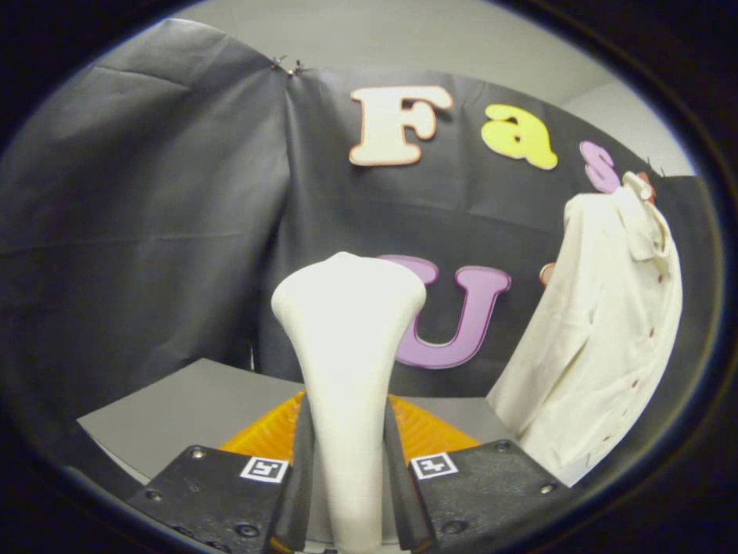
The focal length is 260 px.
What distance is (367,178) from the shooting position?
53.6 centimetres

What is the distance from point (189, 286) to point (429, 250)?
47.6 centimetres

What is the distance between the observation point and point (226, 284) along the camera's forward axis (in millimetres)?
399

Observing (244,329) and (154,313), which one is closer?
(154,313)

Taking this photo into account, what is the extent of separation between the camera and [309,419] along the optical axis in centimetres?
10.8

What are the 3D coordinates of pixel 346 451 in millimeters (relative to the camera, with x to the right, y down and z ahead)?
(-9, 97, 96)

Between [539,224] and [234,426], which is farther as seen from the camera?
[539,224]

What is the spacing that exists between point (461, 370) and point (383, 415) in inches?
21.06

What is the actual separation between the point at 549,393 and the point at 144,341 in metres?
0.580

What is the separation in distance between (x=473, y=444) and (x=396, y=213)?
1.713ft

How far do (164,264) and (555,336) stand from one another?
0.558 meters

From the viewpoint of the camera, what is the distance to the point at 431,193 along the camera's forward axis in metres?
0.531

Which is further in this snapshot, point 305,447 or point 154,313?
point 154,313

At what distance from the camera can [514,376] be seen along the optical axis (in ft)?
0.976

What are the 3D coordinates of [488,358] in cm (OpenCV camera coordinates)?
(29.8, 22.5, 55.4)

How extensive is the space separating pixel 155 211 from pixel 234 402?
1.149ft

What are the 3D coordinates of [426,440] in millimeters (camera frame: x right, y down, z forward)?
(26, 77, 85)

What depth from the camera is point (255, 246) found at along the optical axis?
44.3 centimetres

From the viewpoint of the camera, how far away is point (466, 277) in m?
0.540

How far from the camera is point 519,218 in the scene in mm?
523

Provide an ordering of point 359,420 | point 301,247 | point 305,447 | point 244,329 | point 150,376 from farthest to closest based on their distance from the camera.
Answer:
1. point 301,247
2. point 244,329
3. point 150,376
4. point 359,420
5. point 305,447

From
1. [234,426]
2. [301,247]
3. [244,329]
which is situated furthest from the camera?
[301,247]

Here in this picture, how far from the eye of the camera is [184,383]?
0.267 m
